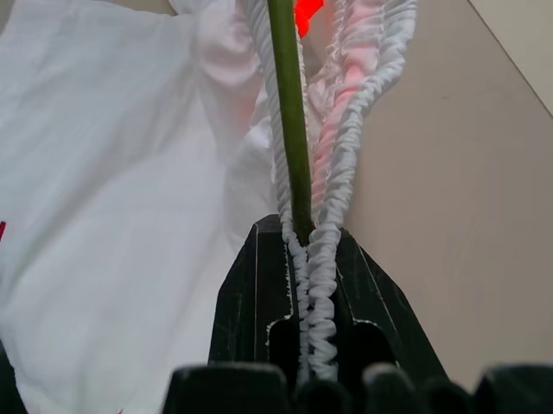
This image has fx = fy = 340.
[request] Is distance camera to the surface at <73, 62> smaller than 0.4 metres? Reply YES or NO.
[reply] YES
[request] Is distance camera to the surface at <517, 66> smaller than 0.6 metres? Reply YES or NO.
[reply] YES
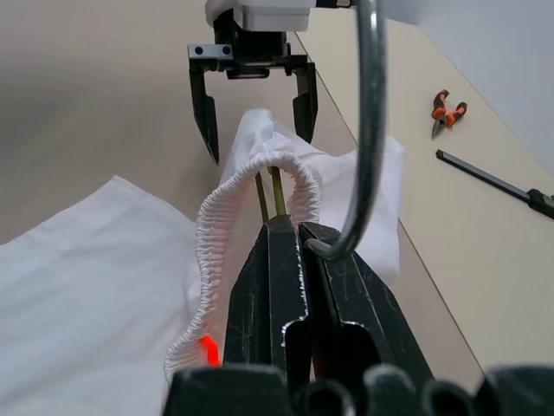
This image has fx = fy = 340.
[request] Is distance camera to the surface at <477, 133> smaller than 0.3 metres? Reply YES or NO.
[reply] NO
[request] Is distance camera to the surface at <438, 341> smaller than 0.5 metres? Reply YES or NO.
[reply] YES
